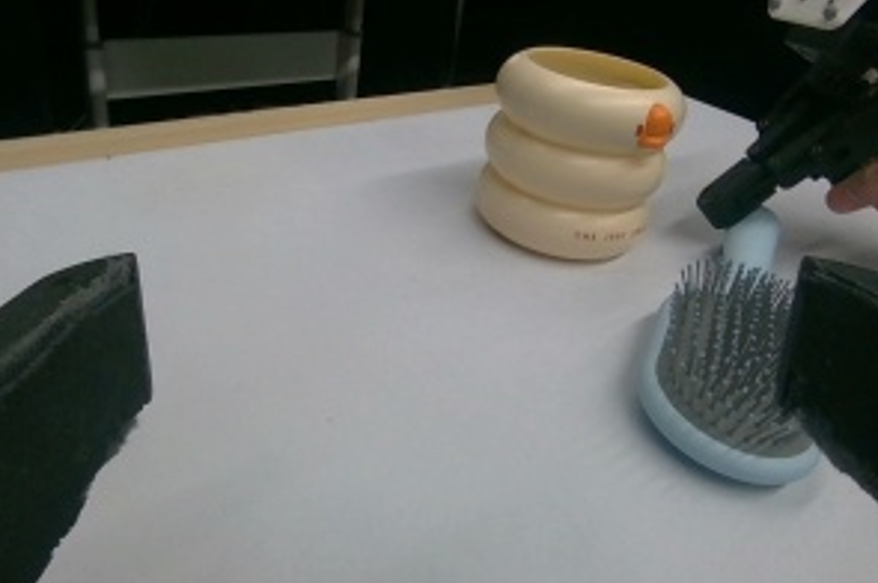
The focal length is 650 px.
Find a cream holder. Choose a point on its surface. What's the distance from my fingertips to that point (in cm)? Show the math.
Where the fingertips would meet: at (460, 277), depth ≈ 11.4 cm
Cream holder: at (587, 123), depth ≈ 32.0 cm
Ahead = object depth − fingertip depth = 32.0 − 11.4 = 20.6 cm
Right of the fingertips ≈ 8.1 cm
Down from the fingertips ≈ -6.3 cm
Total distance = √(ahead² + right² + down²) = √(20.6² + 8.1² + (-6.3)²) = 23.0 cm
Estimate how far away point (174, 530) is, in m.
0.19
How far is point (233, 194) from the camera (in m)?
0.38
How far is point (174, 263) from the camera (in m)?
0.31
